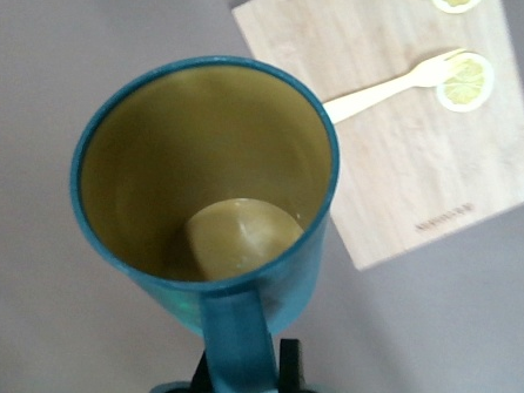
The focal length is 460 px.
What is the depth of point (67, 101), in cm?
47.6
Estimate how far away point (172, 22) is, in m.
0.448
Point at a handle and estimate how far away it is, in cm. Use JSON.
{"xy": [240, 357], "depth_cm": 12.1}
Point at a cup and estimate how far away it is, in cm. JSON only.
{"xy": [203, 176], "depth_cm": 19.8}
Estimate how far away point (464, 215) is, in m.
0.543
